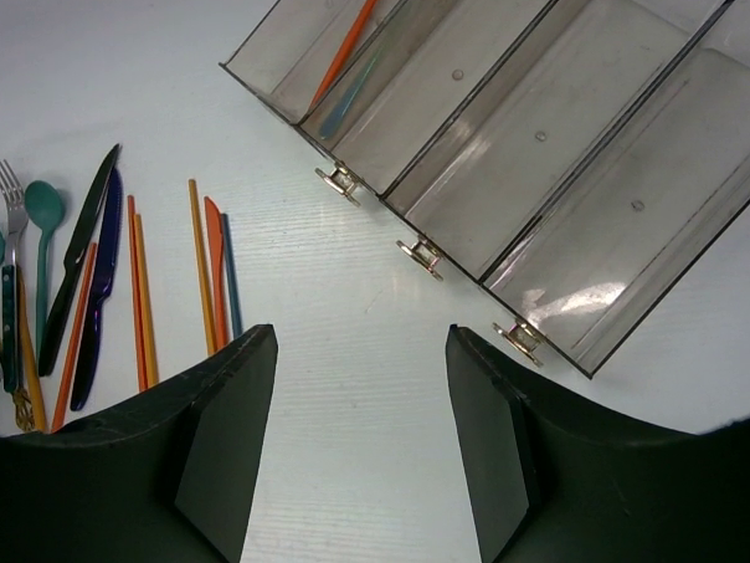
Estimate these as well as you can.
Which way should the containers at pixel 549,109 slide to get closer to the centre of the photo, left or right?
Answer:
left
Measured horizontally, which side edge of the photo is a longer distance from the containers at pixel 549,109: left or right?
Answer:
left
